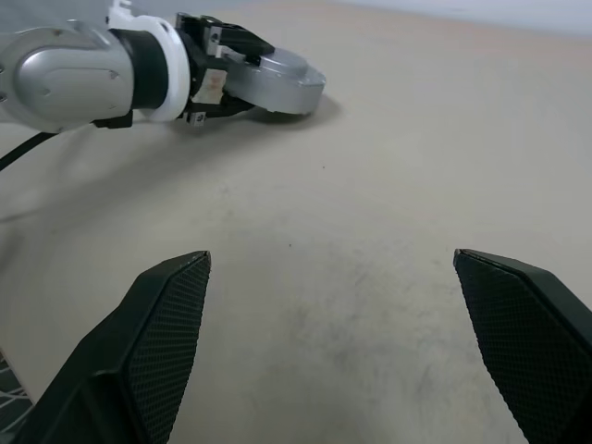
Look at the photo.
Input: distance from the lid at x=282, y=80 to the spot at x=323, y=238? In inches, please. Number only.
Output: 5.3
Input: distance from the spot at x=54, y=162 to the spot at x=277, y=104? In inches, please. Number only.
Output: 7.0
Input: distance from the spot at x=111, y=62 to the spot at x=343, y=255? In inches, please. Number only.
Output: 6.8
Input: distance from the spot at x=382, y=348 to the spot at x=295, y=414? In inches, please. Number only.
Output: 1.8
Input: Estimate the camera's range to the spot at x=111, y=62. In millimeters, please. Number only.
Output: 209
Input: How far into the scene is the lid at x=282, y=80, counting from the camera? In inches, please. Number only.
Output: 10.8
